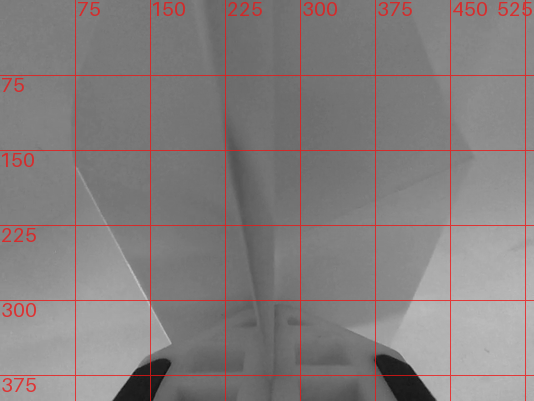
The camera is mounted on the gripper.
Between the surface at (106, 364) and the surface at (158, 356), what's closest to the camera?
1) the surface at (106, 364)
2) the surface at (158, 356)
2
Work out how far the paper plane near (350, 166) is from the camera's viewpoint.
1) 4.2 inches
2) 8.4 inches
1
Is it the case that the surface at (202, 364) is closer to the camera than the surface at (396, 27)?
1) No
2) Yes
2
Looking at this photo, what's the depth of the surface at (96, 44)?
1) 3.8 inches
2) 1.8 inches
1
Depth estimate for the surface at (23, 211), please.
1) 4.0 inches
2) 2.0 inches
1
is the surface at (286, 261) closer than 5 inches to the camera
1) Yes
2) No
1
